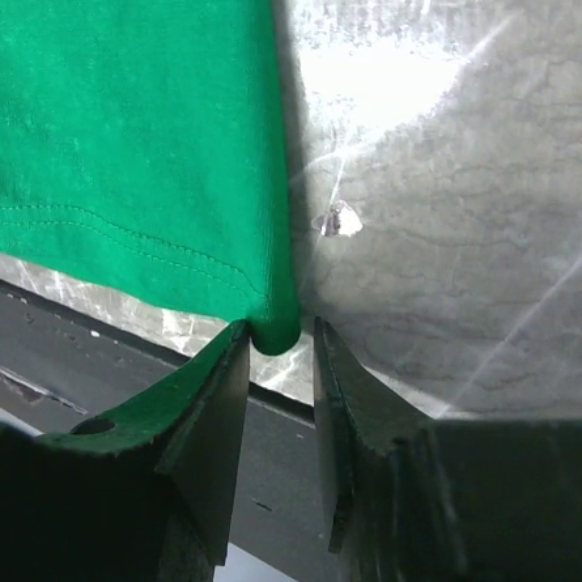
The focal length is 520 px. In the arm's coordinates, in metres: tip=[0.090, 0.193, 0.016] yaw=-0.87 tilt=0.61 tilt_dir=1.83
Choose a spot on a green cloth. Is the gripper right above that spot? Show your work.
Green cloth: pixel (76, 114)
Going straight down, the gripper lands at: (279, 333)
Error right in the picture: about -0.077 m
Error up in the picture: about 0.049 m
Picture right, in the arm's axes = (cos(yaw), sin(yaw)) = (cos(-0.87), sin(-0.87)) = (0.645, -0.764)
Picture up, in the arm's axes = (-sin(yaw), cos(yaw)) = (0.764, 0.645)
Move = error right * picture right + error up * picture up = -0.077 * (0.645, -0.764) + 0.049 * (0.764, 0.645) = (-0.012, 0.090) m
Goal = tip + move = (0.090, 0.193) + (-0.012, 0.090) = (0.078, 0.283) m
Length of the move = sqrt((-0.012)^2 + 0.090^2) = 0.091 m
Lined up (within 0.02 m)? 0.091 >= 0.02, so no
